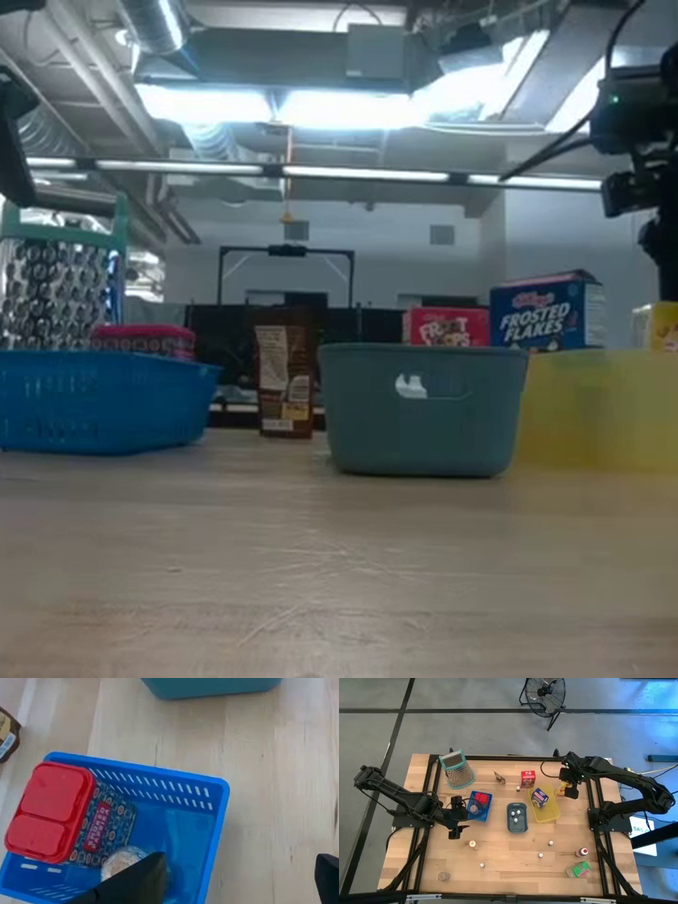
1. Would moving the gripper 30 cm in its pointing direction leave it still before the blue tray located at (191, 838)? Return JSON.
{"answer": false}
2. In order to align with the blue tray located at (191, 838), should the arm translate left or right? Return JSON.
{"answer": "left"}
